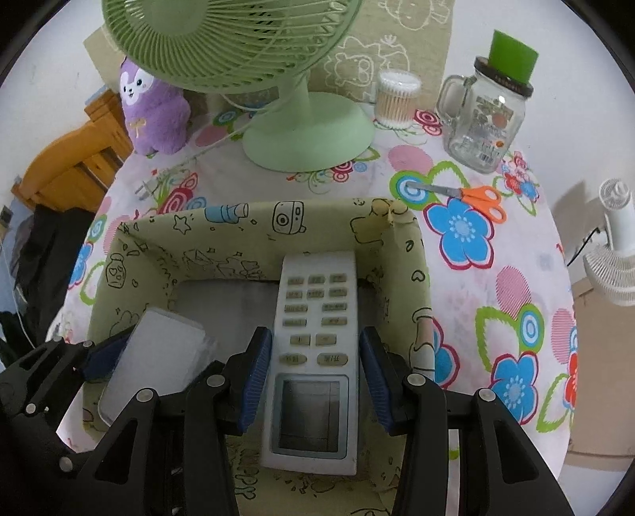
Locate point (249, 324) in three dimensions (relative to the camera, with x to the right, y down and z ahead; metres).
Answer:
(-0.053, 0.043, 0.189)

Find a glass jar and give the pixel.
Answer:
[484,119]

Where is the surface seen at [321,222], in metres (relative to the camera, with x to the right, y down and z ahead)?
(0.003, -0.025, 0.121)

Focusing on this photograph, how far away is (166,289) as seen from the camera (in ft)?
0.587

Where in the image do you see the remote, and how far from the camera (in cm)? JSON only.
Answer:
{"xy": [314, 357], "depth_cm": 10.9}

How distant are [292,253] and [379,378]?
0.293ft

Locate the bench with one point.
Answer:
(73,152)

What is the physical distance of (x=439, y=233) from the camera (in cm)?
21.4

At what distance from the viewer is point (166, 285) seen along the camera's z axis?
179 mm

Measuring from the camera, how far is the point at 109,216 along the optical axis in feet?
0.897

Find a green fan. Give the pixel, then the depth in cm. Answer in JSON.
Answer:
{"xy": [306, 131], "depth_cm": 25.6}

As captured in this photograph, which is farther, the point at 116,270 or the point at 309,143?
the point at 309,143

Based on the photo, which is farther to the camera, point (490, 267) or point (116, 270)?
point (490, 267)

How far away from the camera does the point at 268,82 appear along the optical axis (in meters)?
0.154

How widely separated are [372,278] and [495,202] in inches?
7.90

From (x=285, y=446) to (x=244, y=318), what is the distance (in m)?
0.118

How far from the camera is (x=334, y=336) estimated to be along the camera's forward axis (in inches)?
4.43

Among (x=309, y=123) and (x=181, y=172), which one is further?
(x=181, y=172)

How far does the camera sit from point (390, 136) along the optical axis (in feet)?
0.896

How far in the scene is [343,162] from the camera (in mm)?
255

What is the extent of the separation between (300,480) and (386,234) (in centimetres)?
15.2
